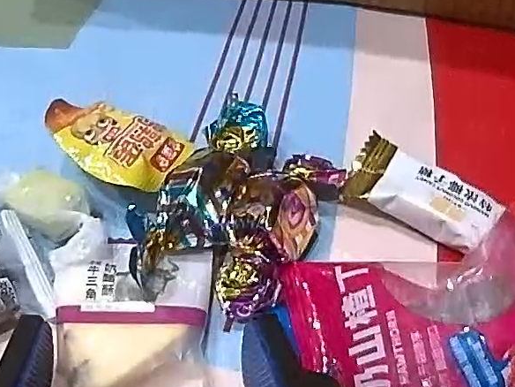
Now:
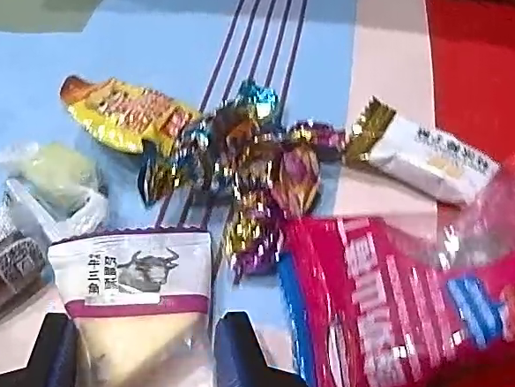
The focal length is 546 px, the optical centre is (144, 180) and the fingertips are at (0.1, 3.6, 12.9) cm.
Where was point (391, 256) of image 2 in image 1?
[392, 310]
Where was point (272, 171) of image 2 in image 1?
[270, 215]
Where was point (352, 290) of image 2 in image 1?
[349, 343]
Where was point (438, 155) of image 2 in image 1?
[440, 196]
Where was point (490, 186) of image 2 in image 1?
[494, 232]
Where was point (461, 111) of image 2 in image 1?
[463, 146]
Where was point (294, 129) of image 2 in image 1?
[292, 164]
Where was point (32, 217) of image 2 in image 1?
[17, 248]
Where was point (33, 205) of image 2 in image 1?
[22, 234]
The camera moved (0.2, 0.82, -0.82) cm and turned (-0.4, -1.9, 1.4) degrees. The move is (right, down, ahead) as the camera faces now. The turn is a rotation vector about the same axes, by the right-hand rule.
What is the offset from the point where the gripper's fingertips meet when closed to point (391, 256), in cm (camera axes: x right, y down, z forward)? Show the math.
In image 1: (392, 310)
Lens distortion: too large to triangulate
Depth by eye ≈ 11.2 cm
Right of the camera ≈ 5.5 cm
Down from the camera ≈ 1.7 cm
From the fingertips = (right, down, depth) − fingertips = (5.5, 1.7, 11.2) − (0.1, 3.6, 12.9) = (5.4, -1.9, -1.7) cm
Between the fingers? no
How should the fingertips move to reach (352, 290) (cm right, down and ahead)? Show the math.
In image 1: (349, 343)
Lens distortion: too large to triangulate
Depth by eye ≈ 11.2 cm
Right of the camera ≈ 4.6 cm
Down from the camera ≈ 2.4 cm
From the fingertips = (right, down, depth) − fingertips = (4.6, 2.4, 11.2) − (0.1, 3.6, 12.9) = (4.5, -1.2, -1.7) cm
Between the fingers? maybe
